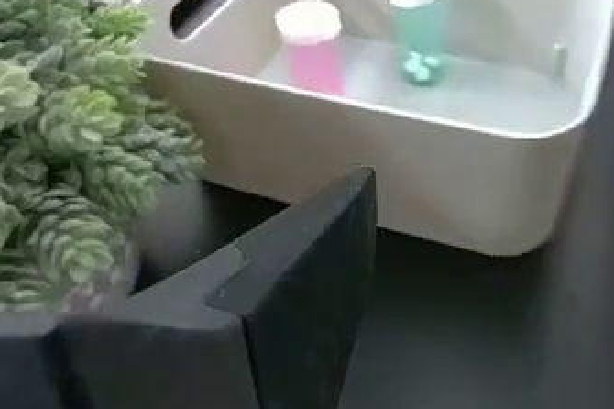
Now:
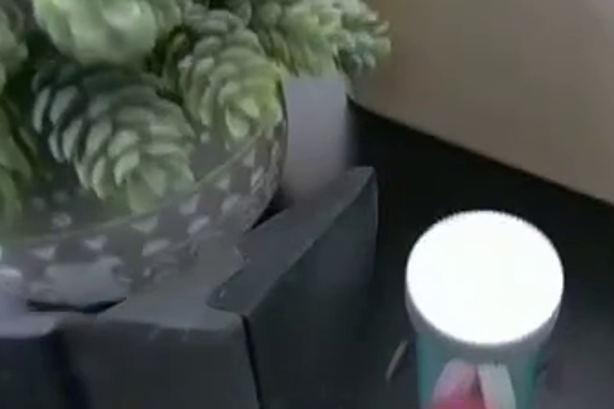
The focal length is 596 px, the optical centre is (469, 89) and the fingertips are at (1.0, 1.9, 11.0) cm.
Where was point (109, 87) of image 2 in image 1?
out of view
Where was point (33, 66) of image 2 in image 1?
out of view
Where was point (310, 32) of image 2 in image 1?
[129, 184]
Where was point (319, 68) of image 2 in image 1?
[141, 204]
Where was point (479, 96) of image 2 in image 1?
[294, 172]
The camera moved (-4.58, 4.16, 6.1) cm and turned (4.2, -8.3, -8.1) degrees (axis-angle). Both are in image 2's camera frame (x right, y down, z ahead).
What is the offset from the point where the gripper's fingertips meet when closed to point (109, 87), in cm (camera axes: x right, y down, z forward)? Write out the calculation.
In image 1: out of view, so can't triangulate
Depth ≈ 10.0 cm
Right of the camera = (x − centre x) × depth ÷ focal length = (109 − 469) × 10.0 ÷ 596 = -6.0 cm
Down from the camera = (y − centre y) × depth ÷ focal length = (87 − 89) × 10.0 ÷ 596 = 0.0 cm
Offset = (right, down, depth) − fingertips = (-6.0, 0.0, 10.0) − (1.0, 1.9, 11.0) = (-7.0, -1.9, -1.0) cm
Is that point where the fingertips would close? no
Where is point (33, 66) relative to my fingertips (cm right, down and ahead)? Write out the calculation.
In image 1: out of view, so can't triangulate
Depth ≈ 9.9 cm
Right of the camera = (x − centre x) × depth ÷ focal length = (33 − 469) × 9.9 ÷ 596 = -7.2 cm
Down from the camera = (y − centre y) × depth ÷ focal length = (66 − 89) × 9.9 ÷ 596 = -0.4 cm
Offset = (right, down, depth) − fingertips = (-7.2, -0.4, 9.9) − (1.0, 1.9, 11.0) = (-8.2, -2.3, -1.1) cm
Is that point where the fingertips would close? no
